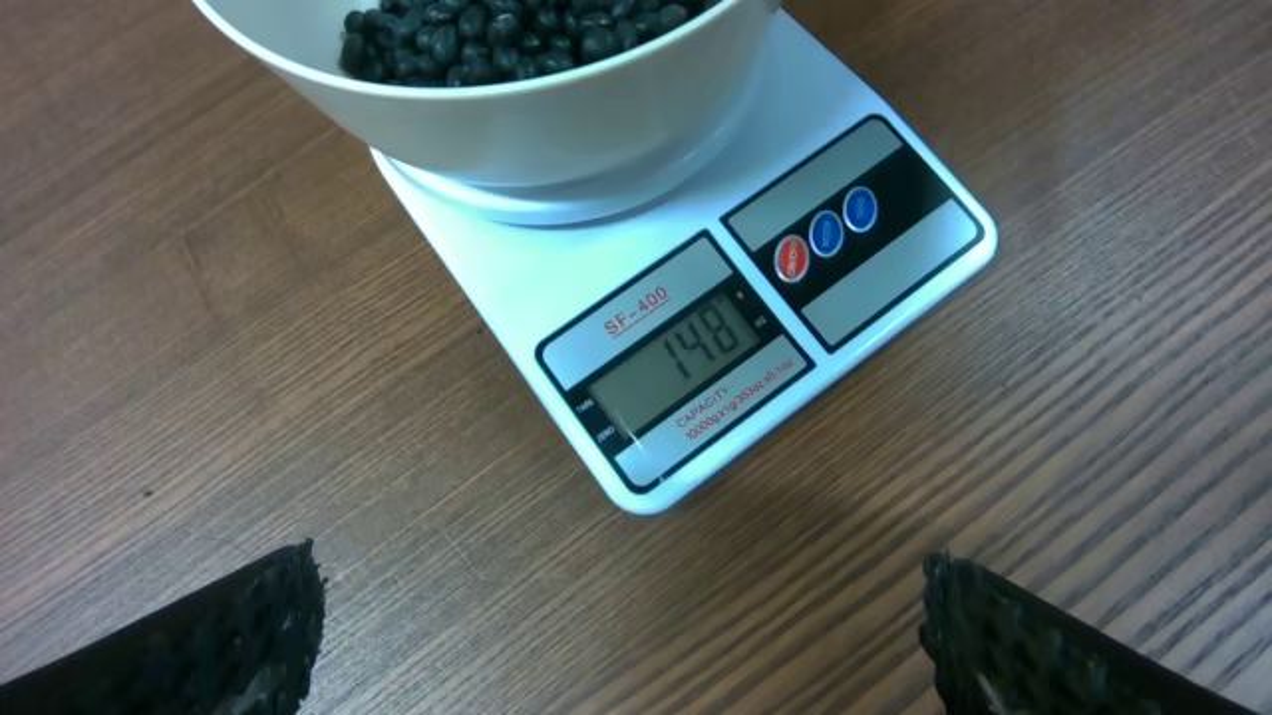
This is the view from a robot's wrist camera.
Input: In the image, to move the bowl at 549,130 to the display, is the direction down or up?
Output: down
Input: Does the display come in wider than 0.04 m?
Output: nope
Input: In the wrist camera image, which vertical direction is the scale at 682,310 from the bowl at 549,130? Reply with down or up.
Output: down
